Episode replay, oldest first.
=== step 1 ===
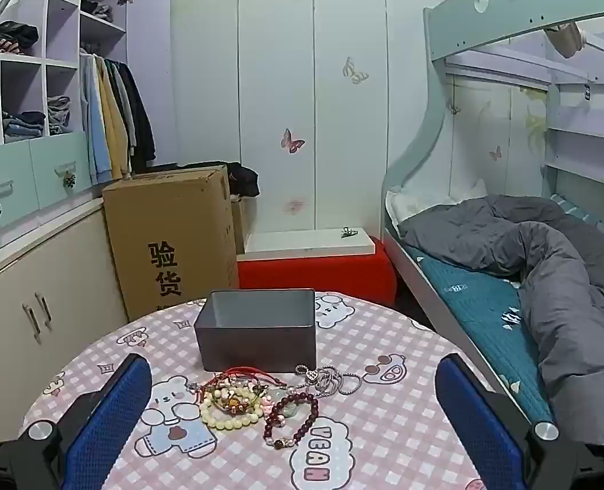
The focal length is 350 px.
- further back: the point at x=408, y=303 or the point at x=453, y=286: the point at x=408, y=303
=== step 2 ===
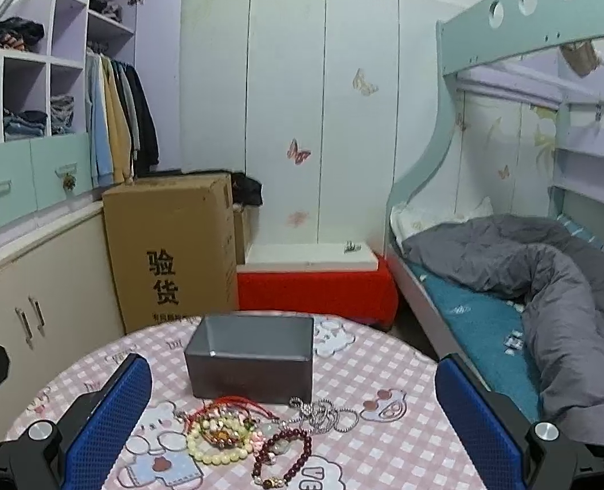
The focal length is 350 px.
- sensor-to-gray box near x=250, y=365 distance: 0.36 meters
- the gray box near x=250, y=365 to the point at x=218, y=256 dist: 0.90 meters
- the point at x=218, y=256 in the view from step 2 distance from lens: 1.23 meters
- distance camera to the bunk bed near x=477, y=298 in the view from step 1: 1.11 meters
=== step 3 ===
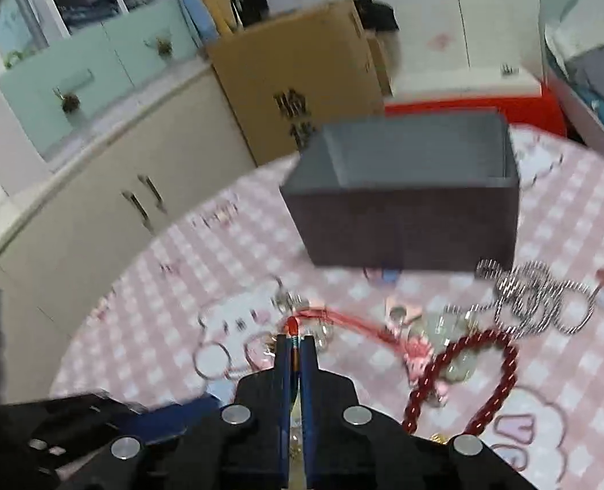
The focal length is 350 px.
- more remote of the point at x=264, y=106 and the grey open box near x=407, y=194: the point at x=264, y=106
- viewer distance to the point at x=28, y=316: 0.54 meters
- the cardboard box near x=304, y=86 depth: 1.00 meters
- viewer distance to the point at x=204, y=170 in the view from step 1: 1.33 meters
